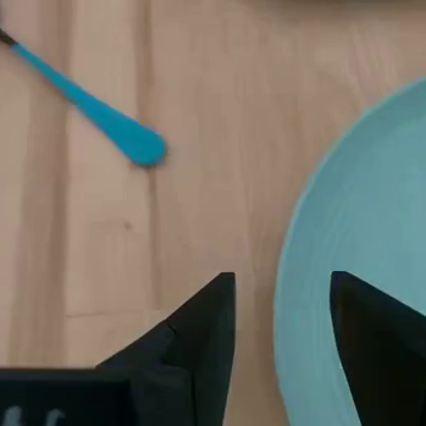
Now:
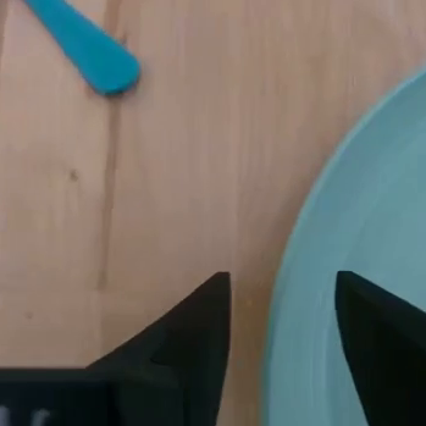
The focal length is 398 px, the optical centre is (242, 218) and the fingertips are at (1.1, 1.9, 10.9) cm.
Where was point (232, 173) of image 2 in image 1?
[241, 211]
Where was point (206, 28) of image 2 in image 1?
[209, 106]
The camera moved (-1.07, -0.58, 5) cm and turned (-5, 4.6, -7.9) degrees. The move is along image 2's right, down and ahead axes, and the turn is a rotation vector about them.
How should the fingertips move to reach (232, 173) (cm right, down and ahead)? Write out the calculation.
In image 1: (241, 211)
Lens distortion: small
Without the rotation = (241, 211) rotated by (5, -4.6, 7.9) degrees = (212, 174)
Shift in x = 212 - 232 = -20 px
Pixels from centre = 212 - 242 = -30 px
Depth = (focal length * move right - pixels from centre * move ahead) / shift = (398 * (-1.07) - (-30) * 5) / (-20) = (-425.86 - (-150)) / (-20) = -275.86 / (-20) = 13.8 cm
Right of the camera = (x - centre x) * depth / focal length = (232 - 242) * 13.8 / 398 = -0.3 cm
Down from the camera = (y - centre y) * depth / focal length = (173 - 218) * 13.8 / 398 = -1.6 cm
From the fingertips = (right, down, depth) - fingertips = (-0.3, -1.6, 13.8) - (1.1, 1.9, 10.9) = (-1.4, -3.5, 2.9) cm
If I closed now, would that point be between the fingertips? no
